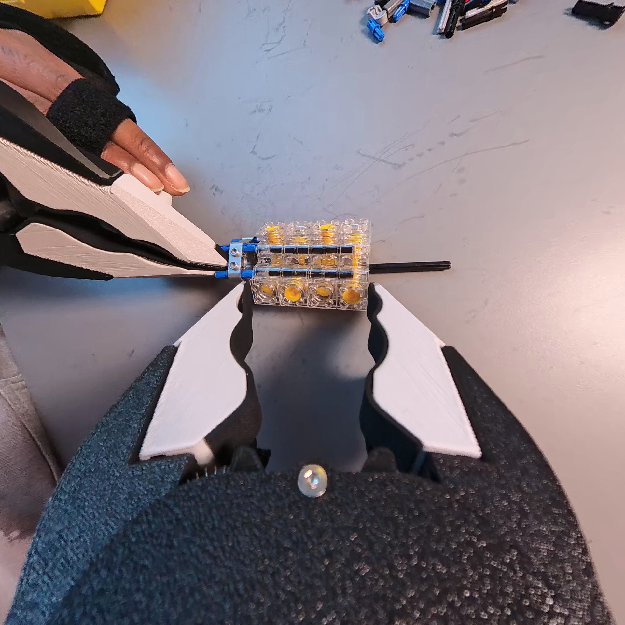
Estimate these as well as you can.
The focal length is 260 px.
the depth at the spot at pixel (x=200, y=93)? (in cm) 21.3cm
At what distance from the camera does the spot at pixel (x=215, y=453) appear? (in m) 0.064m
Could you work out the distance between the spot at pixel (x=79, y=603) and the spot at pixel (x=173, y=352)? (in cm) 5.9cm
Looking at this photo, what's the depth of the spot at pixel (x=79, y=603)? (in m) 0.038m
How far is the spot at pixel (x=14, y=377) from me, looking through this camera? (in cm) 20.7cm
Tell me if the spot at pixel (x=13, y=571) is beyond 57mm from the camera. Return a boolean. True
